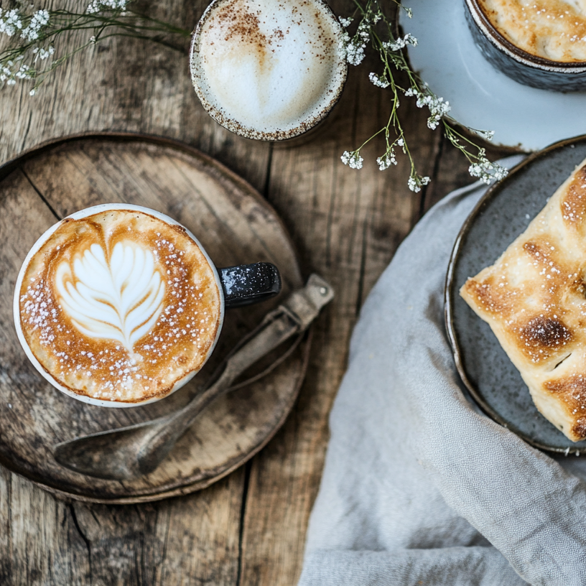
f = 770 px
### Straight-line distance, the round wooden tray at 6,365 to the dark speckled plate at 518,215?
0.288 m

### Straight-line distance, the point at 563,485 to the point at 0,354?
0.307 m

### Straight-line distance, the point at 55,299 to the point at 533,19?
0.267 m

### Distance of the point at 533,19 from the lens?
0.366 m

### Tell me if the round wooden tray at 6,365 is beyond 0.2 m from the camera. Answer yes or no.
yes

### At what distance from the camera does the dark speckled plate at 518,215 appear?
0.405 m

